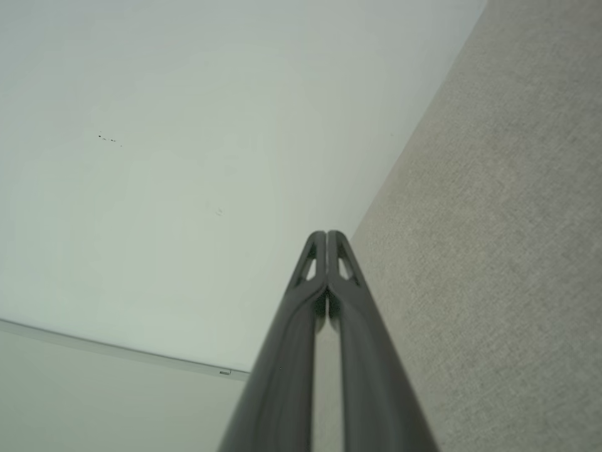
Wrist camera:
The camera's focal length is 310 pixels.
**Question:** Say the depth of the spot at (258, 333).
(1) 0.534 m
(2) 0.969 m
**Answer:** 2

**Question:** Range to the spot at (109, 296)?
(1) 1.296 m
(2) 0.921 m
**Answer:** 2

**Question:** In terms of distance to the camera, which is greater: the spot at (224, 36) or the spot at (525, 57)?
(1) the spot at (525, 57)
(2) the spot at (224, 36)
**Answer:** 2

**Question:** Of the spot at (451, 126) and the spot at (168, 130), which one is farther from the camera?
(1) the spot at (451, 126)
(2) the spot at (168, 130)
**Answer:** 2

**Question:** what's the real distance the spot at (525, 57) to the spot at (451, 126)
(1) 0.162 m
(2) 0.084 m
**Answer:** 2

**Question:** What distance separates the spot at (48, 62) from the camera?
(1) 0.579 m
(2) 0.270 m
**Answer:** 1

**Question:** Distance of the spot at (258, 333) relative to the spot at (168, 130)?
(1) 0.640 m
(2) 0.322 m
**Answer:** 1

